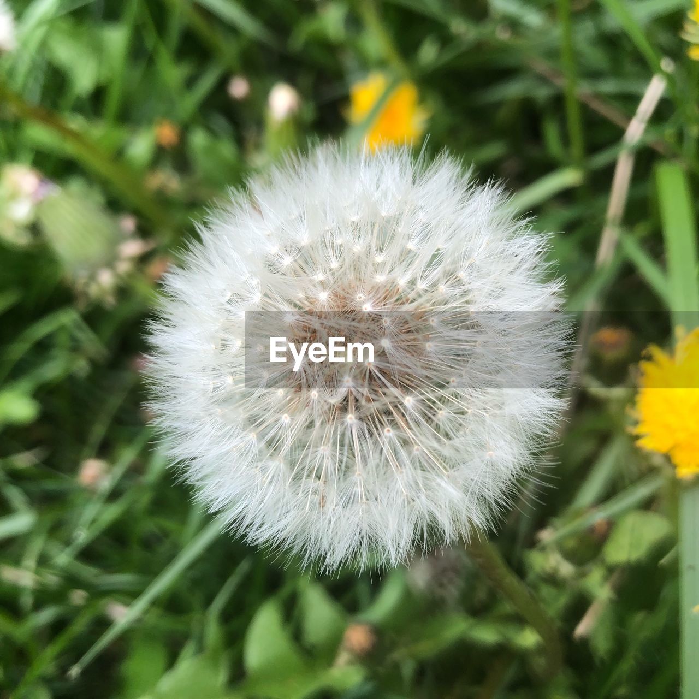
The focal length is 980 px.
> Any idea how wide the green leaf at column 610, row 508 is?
0.3 cm
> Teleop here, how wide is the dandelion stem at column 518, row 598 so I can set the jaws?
0.4 cm
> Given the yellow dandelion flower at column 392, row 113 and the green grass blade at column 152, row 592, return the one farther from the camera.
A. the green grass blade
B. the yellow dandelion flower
B
